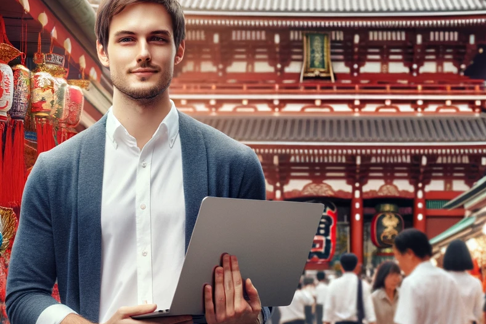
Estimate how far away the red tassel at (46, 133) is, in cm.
365.6
